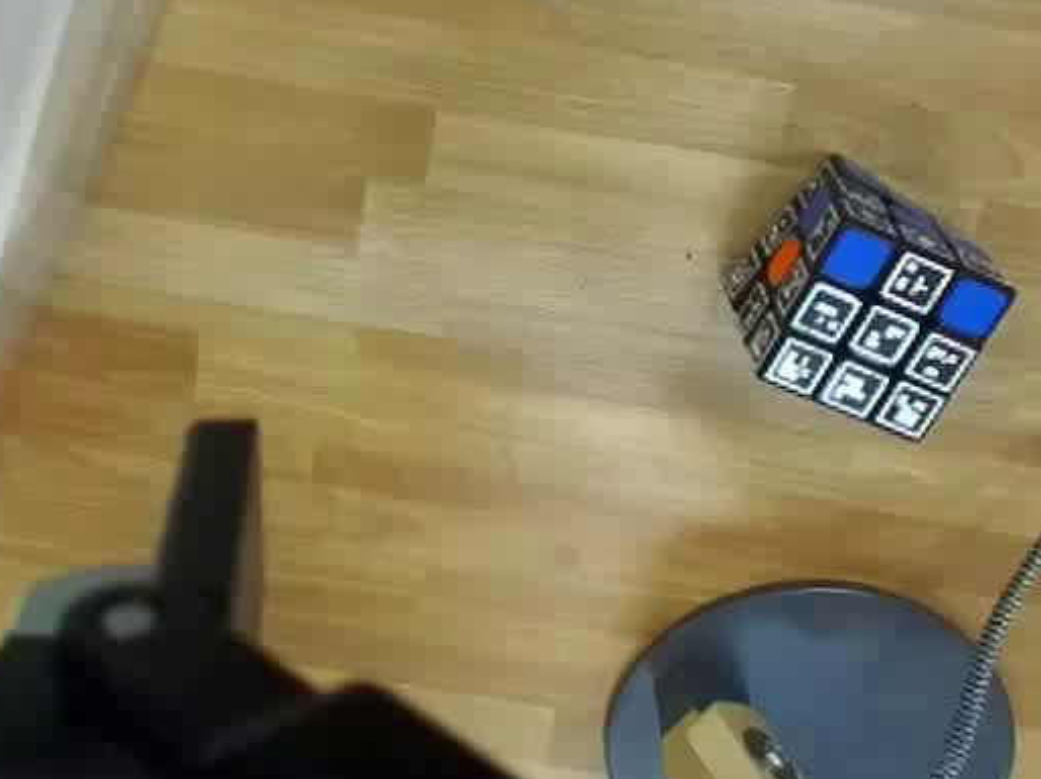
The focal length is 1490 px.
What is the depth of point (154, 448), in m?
0.54
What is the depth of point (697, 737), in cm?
54.9
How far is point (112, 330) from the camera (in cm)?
52.5
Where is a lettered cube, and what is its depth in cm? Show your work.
Position in the image: (865, 296)
Edges: (758, 239), (967, 375)
Span in pixels = sqrt((967 - 758)**2 + (375 - 239)**2) = 249 px
Actual span ~ 7.6 cm
Distance from the camera = focal length * actual span / span in pixels = 1490 * 7.6 / 249 = 45.5 cm
